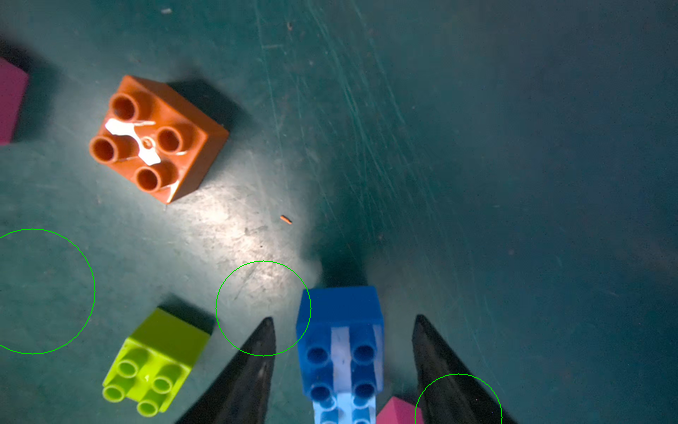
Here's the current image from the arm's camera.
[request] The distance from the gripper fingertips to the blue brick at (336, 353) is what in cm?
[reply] 0.8
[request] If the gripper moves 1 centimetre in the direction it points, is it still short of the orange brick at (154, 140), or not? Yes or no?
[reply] yes
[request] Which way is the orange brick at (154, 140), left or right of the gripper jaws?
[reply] left
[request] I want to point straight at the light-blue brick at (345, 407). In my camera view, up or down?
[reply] down
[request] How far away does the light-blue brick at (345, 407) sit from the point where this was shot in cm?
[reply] 9.6
